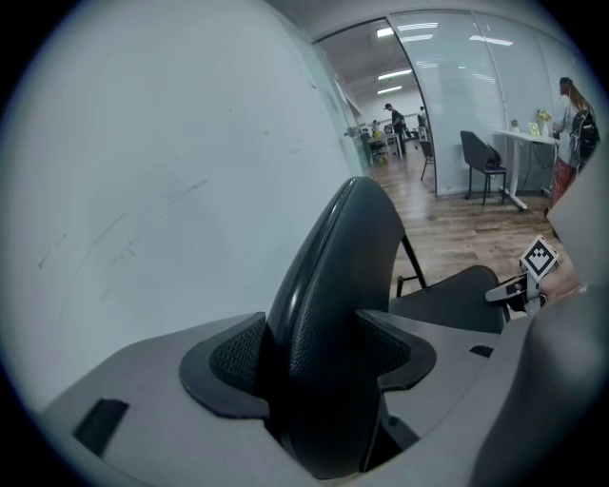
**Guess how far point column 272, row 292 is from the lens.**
13.9 inches

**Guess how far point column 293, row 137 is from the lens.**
18.6 inches

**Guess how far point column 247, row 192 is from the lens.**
12.3 inches

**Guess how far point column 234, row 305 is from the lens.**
10.4 inches

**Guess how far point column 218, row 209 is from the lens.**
9.9 inches

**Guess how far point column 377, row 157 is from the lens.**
154.6 inches

